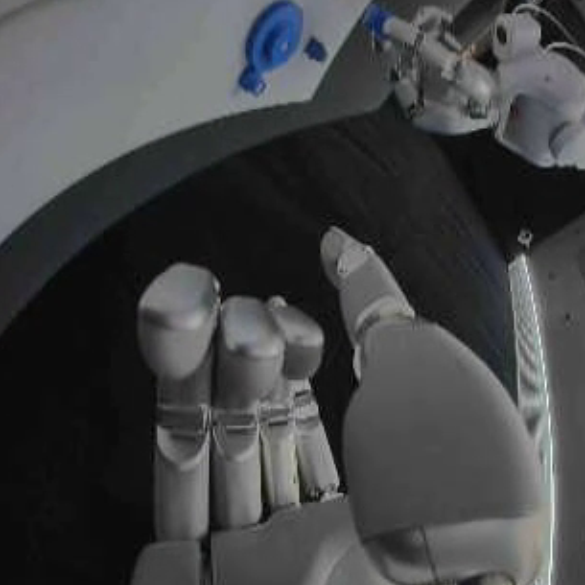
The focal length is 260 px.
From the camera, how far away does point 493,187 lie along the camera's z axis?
2102 millimetres

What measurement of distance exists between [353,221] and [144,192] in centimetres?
99.3

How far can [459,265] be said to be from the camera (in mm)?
1551

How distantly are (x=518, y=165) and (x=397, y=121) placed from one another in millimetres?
1361

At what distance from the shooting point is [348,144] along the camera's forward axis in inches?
51.87

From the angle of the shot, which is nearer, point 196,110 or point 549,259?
point 196,110

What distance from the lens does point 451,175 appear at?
2044 millimetres

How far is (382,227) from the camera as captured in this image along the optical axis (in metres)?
1.222

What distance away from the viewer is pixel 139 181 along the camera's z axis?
228 millimetres

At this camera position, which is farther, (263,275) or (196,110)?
(263,275)

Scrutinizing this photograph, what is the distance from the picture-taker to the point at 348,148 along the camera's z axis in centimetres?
130.4

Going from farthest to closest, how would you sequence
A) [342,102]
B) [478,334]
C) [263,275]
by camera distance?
[478,334] > [263,275] > [342,102]

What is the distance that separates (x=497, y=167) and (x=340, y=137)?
6.260 feet

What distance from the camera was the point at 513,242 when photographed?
223.7 cm

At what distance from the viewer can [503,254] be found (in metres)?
2.345

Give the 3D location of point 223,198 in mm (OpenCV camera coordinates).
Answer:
(-233, -253, 852)

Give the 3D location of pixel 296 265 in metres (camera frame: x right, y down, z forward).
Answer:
(0.013, -0.075, 0.903)

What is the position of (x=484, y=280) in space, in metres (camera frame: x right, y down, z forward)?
(1.541, -0.132, 1.739)

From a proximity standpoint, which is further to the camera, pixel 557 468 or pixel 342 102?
pixel 557 468

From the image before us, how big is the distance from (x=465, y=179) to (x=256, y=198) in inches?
96.34

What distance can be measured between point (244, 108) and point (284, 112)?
107 mm

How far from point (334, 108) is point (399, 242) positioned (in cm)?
90.9

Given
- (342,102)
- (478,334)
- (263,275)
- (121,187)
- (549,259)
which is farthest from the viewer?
(549,259)
